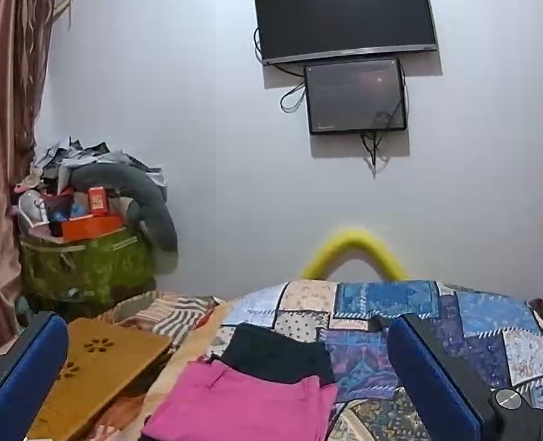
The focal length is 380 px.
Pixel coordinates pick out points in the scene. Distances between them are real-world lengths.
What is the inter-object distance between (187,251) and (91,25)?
1417 millimetres

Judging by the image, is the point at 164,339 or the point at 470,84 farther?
the point at 470,84

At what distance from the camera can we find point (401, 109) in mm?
1403

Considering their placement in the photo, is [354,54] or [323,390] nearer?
[323,390]

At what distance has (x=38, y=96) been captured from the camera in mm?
1872

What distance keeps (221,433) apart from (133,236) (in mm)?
1465

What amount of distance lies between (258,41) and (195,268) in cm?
115.4

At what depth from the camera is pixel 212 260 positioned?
1879mm

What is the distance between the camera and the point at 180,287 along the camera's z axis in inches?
77.71

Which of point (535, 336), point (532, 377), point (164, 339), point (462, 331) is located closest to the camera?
point (532, 377)

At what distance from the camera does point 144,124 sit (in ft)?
6.044

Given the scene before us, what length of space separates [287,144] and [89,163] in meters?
0.967

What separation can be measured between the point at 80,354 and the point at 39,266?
1028mm

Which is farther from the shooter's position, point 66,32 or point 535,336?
point 66,32

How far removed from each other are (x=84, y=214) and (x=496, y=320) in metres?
1.633

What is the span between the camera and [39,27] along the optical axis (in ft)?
5.724

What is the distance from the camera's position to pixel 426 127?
1.457 metres

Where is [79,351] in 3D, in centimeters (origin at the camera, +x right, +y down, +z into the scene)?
(-47.4, 33.7, 83.7)

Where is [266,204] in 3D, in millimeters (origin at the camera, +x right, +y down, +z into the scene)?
(-21, -74, 1735)

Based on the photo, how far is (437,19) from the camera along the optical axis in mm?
1335

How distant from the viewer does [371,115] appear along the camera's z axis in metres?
1.444

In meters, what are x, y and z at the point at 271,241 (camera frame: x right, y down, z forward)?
(0.002, 0.095, 1.762)

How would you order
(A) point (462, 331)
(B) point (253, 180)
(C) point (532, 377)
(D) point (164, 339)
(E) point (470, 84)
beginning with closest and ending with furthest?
(C) point (532, 377) < (A) point (462, 331) < (D) point (164, 339) < (E) point (470, 84) < (B) point (253, 180)
